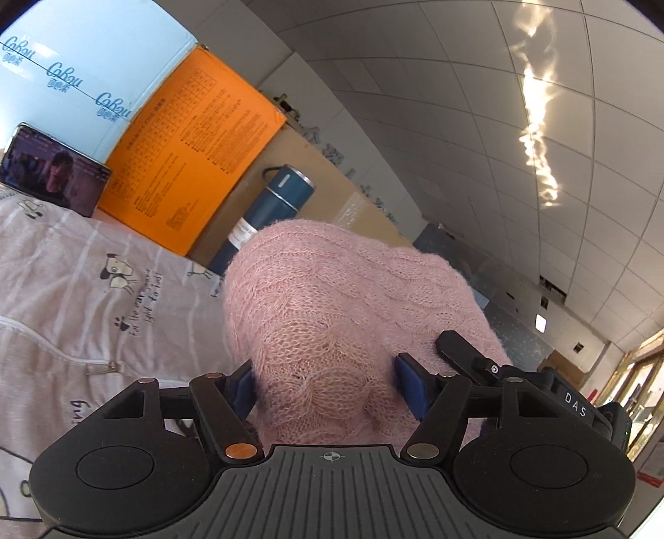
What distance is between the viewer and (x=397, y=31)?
6.118ft

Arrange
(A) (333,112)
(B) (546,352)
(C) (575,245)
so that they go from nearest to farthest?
(C) (575,245) < (A) (333,112) < (B) (546,352)

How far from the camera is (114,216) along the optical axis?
0.37m

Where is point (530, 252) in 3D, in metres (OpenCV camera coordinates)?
(2.787, -0.461, 3.720)

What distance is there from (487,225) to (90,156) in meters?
4.76

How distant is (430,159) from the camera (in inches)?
148.56

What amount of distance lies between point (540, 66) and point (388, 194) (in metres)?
4.09

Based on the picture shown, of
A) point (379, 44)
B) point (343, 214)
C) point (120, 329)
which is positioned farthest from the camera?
point (379, 44)

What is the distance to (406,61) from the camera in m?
2.20

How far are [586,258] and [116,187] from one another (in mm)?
3846

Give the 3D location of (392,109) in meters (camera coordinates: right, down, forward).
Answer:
(0.720, -2.120, 3.260)

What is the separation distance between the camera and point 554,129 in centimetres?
163.6

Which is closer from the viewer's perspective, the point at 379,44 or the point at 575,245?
the point at 379,44

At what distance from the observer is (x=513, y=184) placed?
2.75 m

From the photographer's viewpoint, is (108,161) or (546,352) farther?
(546,352)

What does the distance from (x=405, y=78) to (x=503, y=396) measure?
322.9 centimetres

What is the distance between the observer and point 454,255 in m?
5.92

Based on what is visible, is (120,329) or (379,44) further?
(379,44)

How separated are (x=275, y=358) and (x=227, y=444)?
0.171 ft

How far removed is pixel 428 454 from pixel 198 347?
0.765 ft

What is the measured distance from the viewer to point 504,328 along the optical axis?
5727 millimetres

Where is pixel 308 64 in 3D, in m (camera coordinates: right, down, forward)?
(-0.323, -2.959, 3.382)

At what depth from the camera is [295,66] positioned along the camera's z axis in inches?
130.54
